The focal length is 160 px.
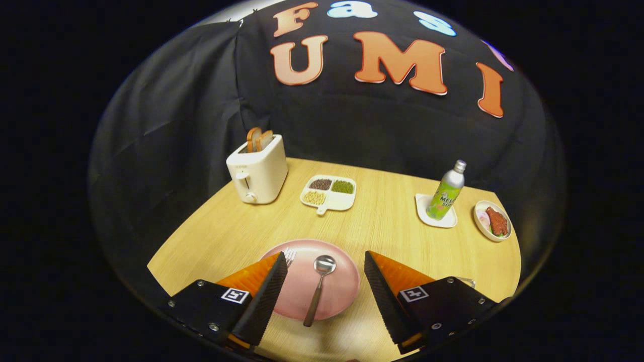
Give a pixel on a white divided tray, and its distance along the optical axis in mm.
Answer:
(338, 202), 465 mm

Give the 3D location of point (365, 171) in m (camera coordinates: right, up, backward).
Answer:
(0.159, 0.078, -0.667)

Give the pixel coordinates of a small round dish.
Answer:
[477, 219]

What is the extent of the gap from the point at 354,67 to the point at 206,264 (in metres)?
0.876

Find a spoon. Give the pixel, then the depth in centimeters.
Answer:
(318, 286), 25.8 centimeters

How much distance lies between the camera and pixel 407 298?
0.060 metres

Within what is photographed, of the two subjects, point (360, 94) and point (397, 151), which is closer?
point (360, 94)

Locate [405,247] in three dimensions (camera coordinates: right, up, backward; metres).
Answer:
(0.185, -0.163, -0.336)

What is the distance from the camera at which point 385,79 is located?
469mm

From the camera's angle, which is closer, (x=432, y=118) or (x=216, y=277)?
(x=216, y=277)

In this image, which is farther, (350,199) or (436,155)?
(436,155)

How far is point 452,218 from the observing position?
0.393 m

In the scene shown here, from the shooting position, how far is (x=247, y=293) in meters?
0.067

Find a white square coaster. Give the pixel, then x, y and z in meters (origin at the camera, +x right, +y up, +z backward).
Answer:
(425,205), at (0.311, -0.066, -0.454)

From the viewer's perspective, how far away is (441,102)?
43.3 cm

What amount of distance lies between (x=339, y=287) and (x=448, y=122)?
724mm

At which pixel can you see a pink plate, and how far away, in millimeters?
(341, 289), 250 millimeters

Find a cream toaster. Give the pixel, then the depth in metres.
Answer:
(258, 173), 0.393 metres

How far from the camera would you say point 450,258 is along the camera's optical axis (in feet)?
0.933

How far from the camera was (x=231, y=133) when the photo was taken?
0.766 meters

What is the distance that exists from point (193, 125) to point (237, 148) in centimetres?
32.8

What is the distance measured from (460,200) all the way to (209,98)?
1.283m

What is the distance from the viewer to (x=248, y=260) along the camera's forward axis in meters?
0.305
